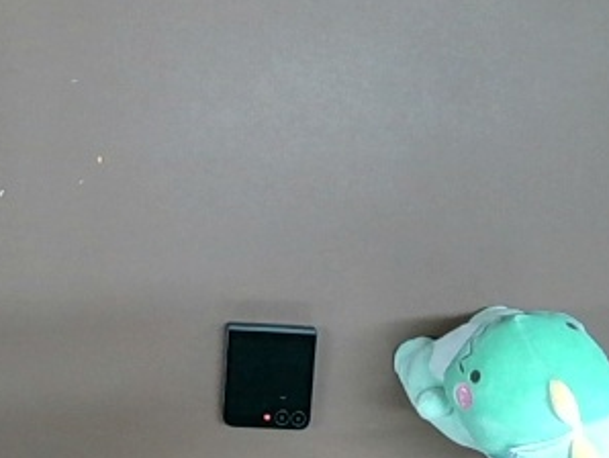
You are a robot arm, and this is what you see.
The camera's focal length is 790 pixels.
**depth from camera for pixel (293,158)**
Roughly 63 cm.

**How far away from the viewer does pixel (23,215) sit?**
Close to 61 cm.

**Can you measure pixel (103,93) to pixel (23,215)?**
11 cm or so.

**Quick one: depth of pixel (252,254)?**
Pixel (252,254) sits about 63 cm away.

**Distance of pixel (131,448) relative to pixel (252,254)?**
Somewhere around 19 cm.

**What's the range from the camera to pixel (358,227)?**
About 64 cm.

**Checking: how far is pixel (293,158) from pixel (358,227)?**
I get 8 cm.

